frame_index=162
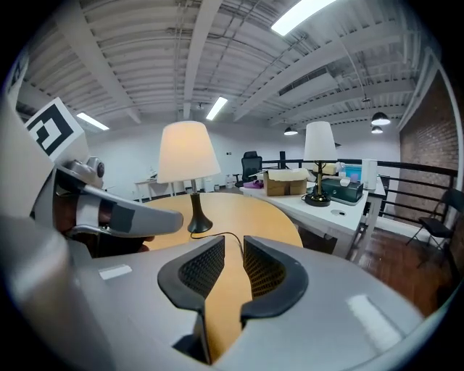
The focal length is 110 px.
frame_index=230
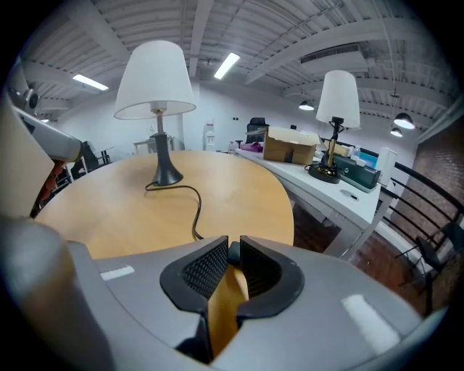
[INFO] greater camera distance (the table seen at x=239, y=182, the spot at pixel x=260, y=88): the spot at pixel x=260, y=88
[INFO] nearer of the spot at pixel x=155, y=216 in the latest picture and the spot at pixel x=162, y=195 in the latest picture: the spot at pixel x=155, y=216 in the latest picture
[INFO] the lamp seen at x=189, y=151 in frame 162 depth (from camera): 0.3 m
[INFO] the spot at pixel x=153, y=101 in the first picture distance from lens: 2.2 m
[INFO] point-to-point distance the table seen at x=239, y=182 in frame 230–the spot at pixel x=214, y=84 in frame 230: 4.2 m
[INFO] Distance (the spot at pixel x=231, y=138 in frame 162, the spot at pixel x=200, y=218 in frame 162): 4.3 m
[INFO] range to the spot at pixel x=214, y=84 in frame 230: 2.9 m
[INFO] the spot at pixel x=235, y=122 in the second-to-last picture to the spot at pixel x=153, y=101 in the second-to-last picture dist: 3.0 m
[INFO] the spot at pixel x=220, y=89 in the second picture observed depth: 3.1 m
